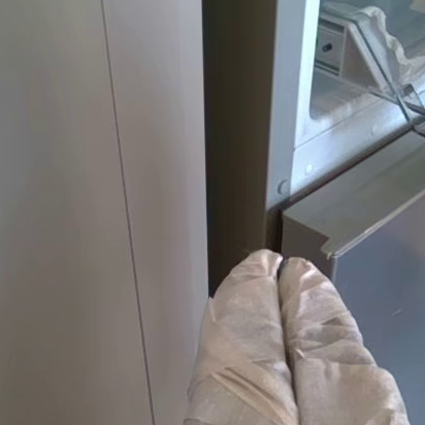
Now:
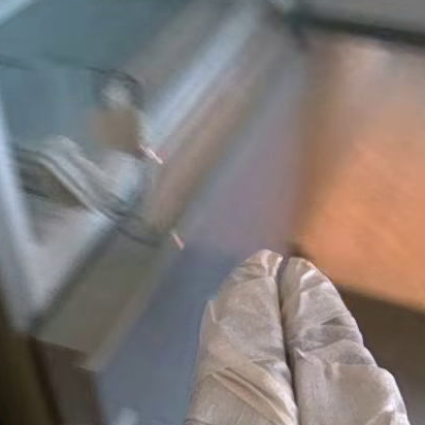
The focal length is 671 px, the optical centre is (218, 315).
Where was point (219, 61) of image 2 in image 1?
out of view
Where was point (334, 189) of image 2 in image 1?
out of view
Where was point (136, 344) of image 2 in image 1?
[382, 255]
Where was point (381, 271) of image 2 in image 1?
out of view
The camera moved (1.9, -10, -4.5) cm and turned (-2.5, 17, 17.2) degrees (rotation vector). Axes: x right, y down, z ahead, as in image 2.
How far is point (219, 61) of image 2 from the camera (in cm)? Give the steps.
Match in image 1: out of view, so can't triangulate
Estimated depth ≈ 74.3 cm
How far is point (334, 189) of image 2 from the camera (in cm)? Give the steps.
Match in image 1: out of view, so can't triangulate
Estimated depth ≈ 185.3 cm
